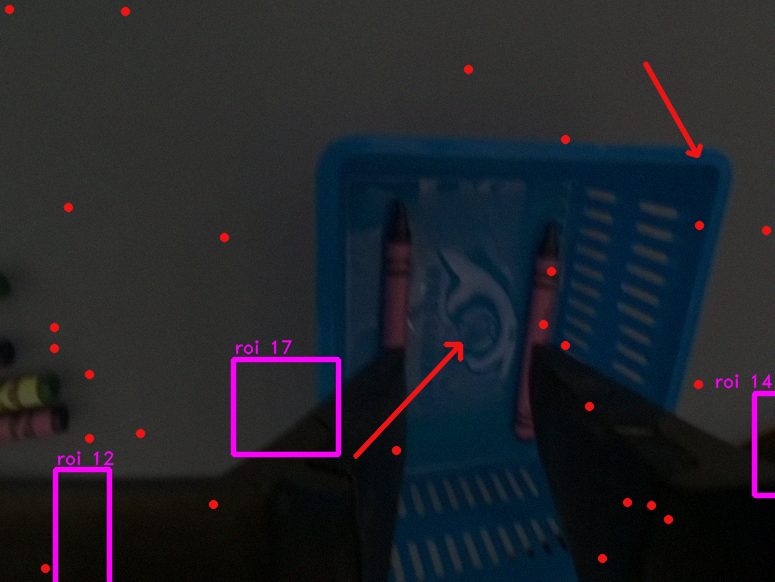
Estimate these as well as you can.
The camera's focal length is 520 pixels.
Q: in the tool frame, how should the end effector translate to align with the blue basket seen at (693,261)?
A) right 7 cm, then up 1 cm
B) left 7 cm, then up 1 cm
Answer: A
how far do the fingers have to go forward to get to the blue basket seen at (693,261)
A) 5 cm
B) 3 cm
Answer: A
